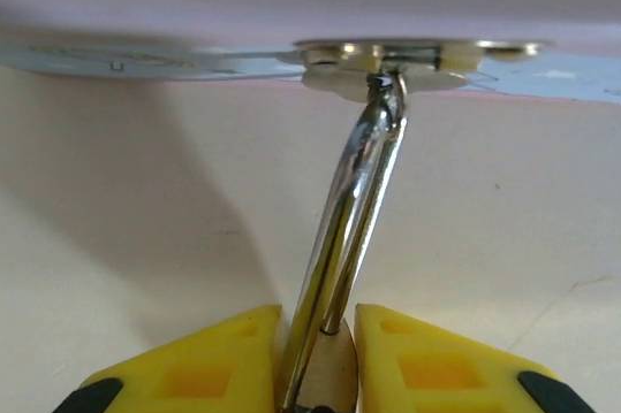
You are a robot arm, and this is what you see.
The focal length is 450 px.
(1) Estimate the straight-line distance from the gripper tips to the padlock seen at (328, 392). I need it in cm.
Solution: 1.7 cm.
